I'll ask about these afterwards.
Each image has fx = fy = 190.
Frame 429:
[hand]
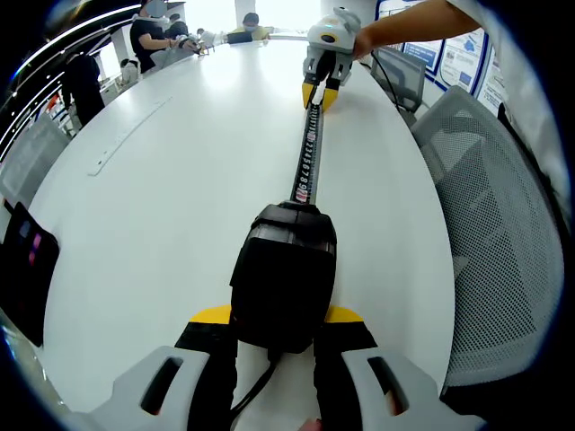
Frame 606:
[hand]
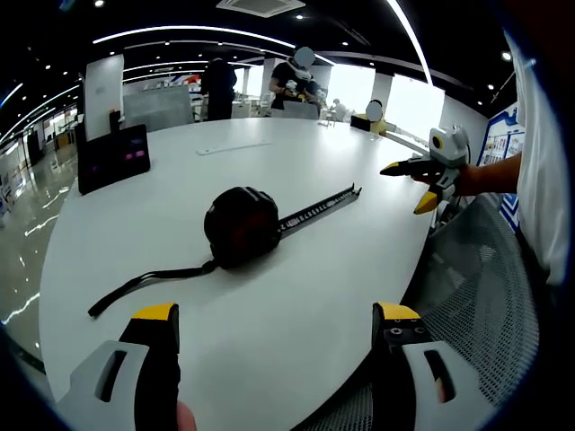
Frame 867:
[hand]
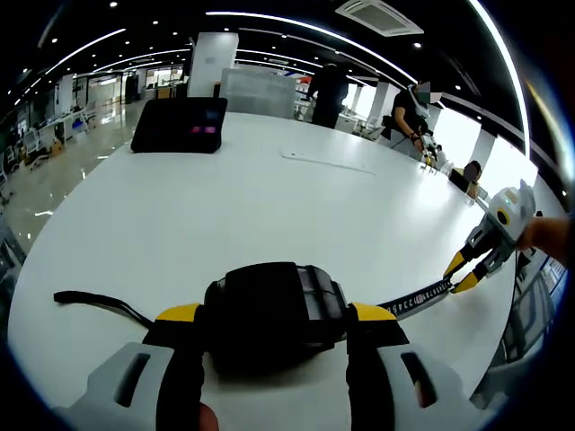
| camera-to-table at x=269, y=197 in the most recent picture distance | 30 centimeters. |
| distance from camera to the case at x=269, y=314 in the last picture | 7 centimeters. |
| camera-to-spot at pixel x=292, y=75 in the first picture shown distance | 43 centimeters. |
